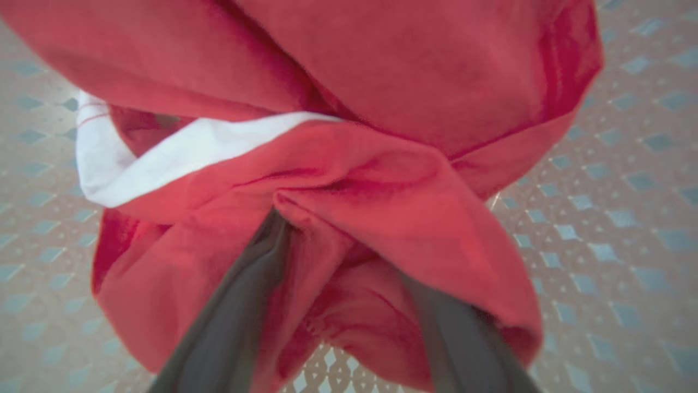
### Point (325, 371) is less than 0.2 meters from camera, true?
yes

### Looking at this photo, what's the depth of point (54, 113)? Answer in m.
roughly 0.105 meters

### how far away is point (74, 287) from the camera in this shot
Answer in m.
roughly 0.115 meters

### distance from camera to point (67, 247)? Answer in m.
roughly 0.116 meters

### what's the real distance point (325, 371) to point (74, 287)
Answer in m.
roughly 0.124 meters

